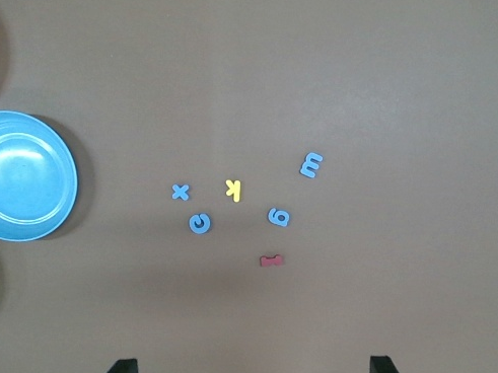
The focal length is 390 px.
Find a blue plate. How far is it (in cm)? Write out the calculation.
Location: (15, 173)
Opposite edges: (15, 112), (15, 240)
Size in the image = 240 - 112 = 128 px
Physical size ≈ 19.7 cm
Distance from the camera = focal length * physical size / size in the image = 390 * 19.7 / 128 = 60.0 cm
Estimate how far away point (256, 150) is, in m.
0.610
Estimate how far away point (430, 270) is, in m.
0.643
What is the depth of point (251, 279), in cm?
64.5
